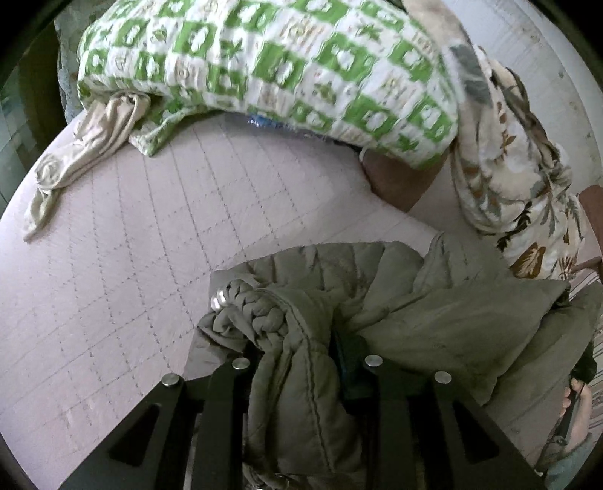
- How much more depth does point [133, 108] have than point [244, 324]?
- 6.5 cm
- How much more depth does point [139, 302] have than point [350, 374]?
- 8.1 cm
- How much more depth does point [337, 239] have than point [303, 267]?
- 9.1 cm
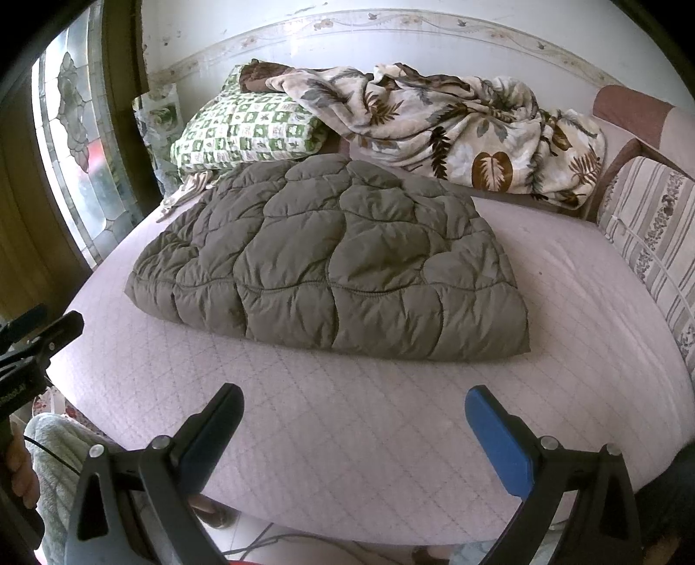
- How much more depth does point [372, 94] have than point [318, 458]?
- 33.6 cm
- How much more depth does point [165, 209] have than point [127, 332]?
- 29.0 cm
